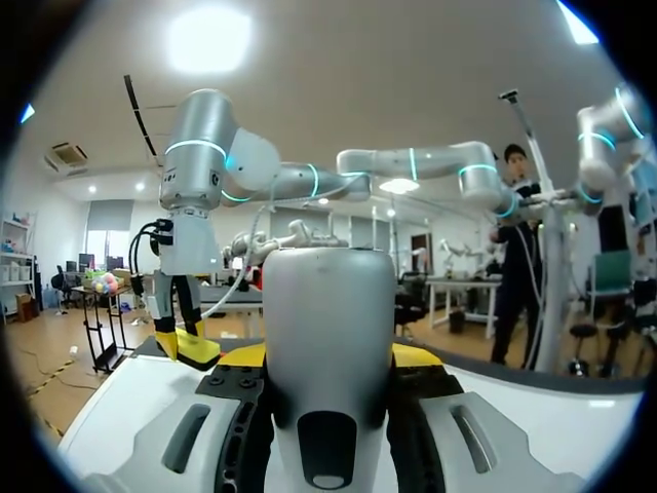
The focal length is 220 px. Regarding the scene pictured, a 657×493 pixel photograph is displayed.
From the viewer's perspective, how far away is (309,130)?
2.42m

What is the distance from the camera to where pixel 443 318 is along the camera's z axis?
10.903 ft

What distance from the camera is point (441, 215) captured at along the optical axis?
4.89 meters

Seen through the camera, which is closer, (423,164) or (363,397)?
(363,397)

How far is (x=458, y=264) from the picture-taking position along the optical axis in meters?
3.57

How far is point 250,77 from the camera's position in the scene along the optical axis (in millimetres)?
1415

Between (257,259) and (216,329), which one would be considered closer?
(257,259)

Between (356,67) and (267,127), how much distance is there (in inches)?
53.11

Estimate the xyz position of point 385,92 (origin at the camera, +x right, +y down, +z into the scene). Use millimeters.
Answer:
(524, -1634, 1718)

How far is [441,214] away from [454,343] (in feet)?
11.78

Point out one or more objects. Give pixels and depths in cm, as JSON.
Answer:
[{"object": "probe", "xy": [329, 340], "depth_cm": 6.7}]

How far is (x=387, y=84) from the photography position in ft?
5.23

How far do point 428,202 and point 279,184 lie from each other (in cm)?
484.9

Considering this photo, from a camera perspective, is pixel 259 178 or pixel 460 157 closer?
pixel 259 178

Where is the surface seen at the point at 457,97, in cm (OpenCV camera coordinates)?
(129.8, -165.1, 156.1)

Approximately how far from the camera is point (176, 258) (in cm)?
20.8

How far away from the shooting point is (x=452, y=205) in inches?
176.47

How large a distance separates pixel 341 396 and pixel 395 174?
62.0 centimetres
